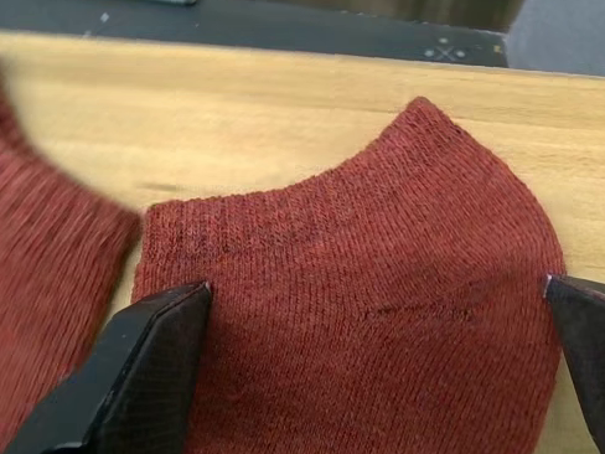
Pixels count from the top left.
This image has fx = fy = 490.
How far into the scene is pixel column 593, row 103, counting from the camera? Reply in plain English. Pixel column 593, row 103 has a depth from the camera of 0.140 m.
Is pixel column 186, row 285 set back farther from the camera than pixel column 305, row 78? No.
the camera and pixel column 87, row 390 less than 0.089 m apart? Yes.
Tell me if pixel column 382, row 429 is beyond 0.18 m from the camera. No.
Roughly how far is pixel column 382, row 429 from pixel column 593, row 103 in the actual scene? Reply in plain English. The 3D distance between pixel column 382, row 429 and pixel column 593, row 103 comes to 0.115 m.
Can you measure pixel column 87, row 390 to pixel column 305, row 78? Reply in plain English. Taking depth into account, pixel column 87, row 390 and pixel column 305, row 78 are 0.107 m apart.
